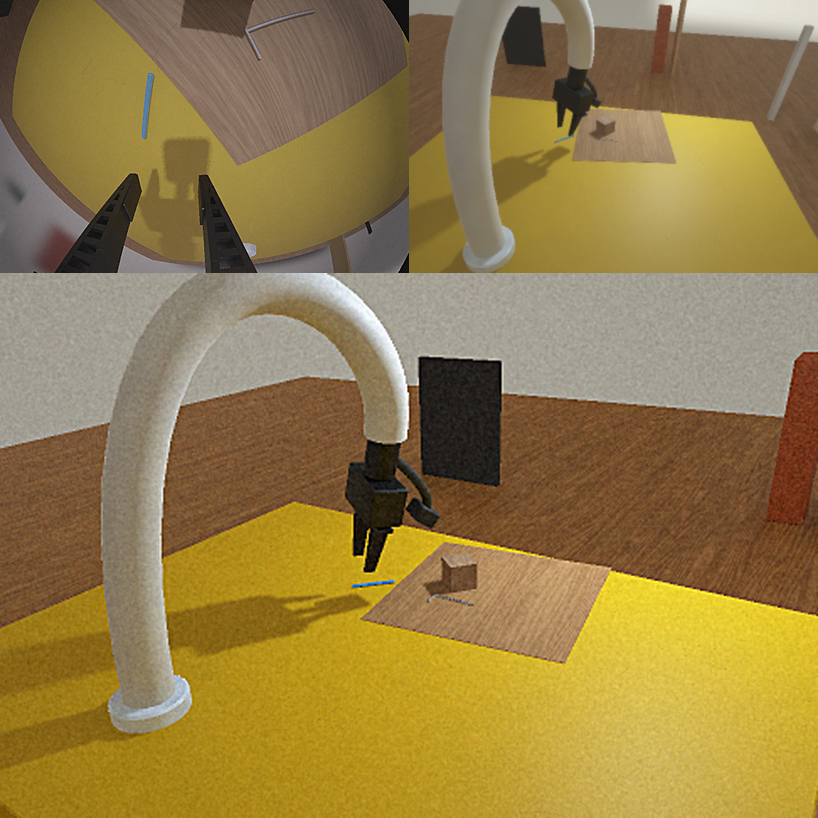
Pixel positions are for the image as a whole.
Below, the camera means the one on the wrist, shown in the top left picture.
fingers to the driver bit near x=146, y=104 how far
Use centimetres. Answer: About 7.3 centimetres straight-line.
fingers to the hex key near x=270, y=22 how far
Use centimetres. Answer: About 13.5 centimetres straight-line.
